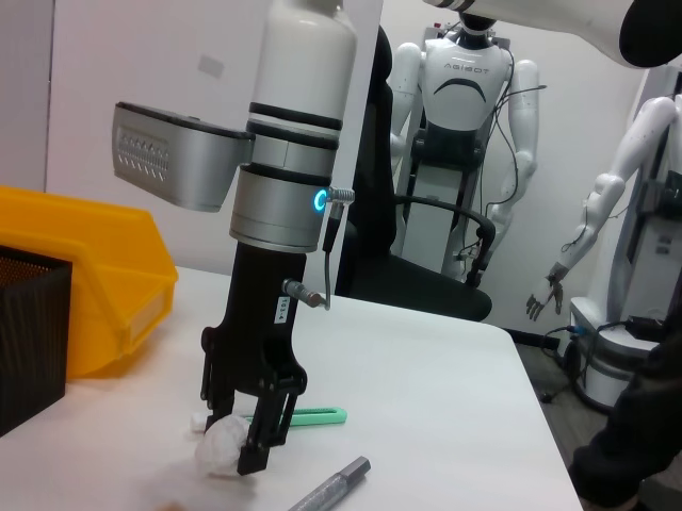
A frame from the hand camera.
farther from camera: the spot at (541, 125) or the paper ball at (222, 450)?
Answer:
spot at (541, 125)
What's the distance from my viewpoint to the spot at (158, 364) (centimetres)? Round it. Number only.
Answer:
58
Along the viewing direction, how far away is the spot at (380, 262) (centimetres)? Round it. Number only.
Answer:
205
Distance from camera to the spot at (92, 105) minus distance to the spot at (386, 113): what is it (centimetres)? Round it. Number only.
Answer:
-115
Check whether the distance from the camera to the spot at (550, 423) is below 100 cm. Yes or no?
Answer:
No
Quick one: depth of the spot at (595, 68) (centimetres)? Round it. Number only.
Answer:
261
